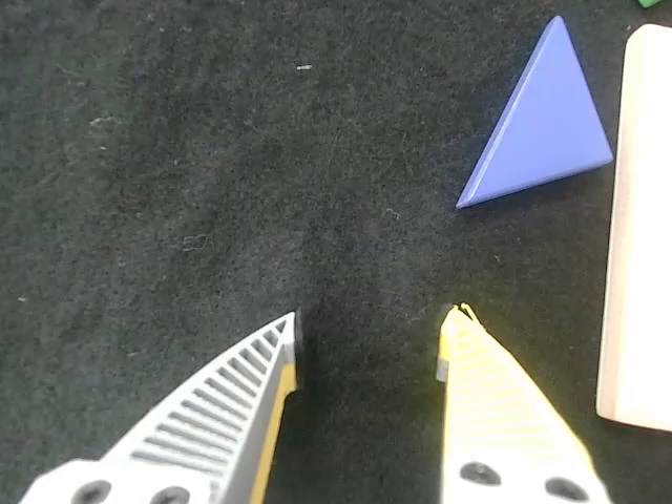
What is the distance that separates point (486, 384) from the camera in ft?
0.317

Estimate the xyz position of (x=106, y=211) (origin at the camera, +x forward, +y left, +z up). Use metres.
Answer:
(0.136, 0.062, 0.010)

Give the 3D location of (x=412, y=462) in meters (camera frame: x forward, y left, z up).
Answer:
(0.134, -0.024, -0.060)

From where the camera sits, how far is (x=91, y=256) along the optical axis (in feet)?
0.439

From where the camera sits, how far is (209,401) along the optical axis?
0.303ft

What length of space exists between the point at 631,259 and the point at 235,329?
0.114 metres

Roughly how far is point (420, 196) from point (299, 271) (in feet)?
0.139

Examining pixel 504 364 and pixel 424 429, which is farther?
pixel 424 429

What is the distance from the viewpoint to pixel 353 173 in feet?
0.466

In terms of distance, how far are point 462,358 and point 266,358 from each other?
44mm

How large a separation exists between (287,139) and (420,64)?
4.8 centimetres

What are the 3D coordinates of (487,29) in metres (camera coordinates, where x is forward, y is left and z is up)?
(0.150, -0.051, 0.068)

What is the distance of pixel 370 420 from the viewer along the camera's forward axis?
5.27 inches

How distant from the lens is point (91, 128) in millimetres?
138

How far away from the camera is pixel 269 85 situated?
14.3cm

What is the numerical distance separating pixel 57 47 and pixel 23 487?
12.3cm

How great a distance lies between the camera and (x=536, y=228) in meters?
0.144

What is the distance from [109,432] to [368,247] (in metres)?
0.087

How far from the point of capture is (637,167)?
0.460 ft

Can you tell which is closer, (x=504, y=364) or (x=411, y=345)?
(x=504, y=364)
